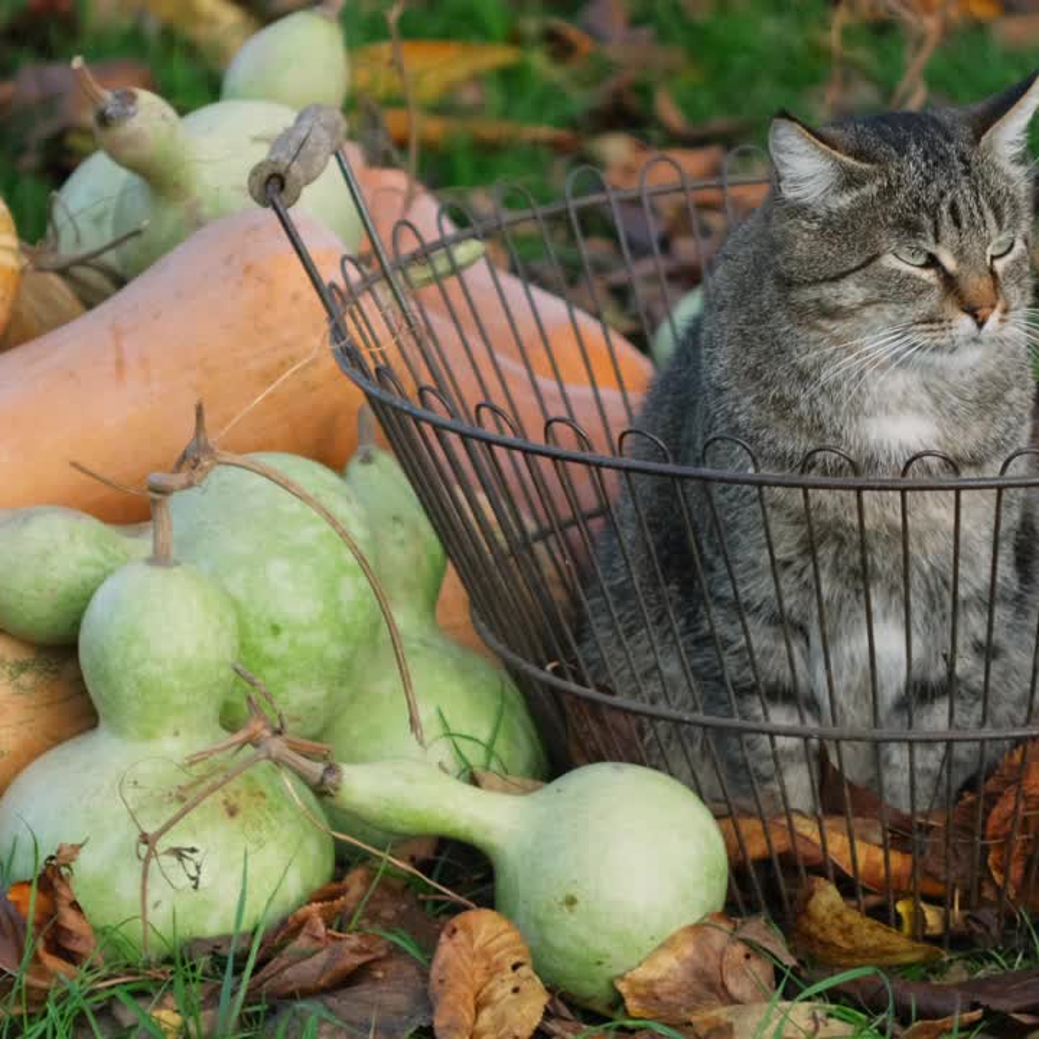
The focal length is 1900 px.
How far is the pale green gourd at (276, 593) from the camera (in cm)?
250.8
